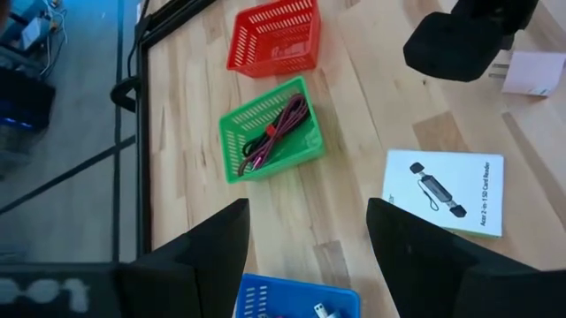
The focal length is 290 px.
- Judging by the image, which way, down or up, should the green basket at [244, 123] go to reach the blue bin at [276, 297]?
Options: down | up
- down
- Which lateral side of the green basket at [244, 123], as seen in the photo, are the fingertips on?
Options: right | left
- right
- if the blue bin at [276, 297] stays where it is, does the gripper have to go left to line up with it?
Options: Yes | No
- Yes
